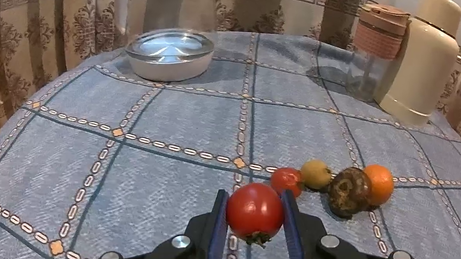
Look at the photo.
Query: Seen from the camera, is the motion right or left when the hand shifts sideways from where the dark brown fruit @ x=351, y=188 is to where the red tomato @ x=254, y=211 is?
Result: left
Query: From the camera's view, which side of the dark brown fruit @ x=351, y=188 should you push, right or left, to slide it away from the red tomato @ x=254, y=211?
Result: left
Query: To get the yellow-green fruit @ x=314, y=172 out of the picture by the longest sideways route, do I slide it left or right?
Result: left
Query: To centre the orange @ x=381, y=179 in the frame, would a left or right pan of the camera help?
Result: right
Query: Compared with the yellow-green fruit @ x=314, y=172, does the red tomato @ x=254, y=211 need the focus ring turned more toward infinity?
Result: no
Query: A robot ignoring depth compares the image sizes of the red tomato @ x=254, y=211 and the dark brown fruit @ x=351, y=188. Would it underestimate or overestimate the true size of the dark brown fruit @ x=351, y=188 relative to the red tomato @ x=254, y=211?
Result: underestimate
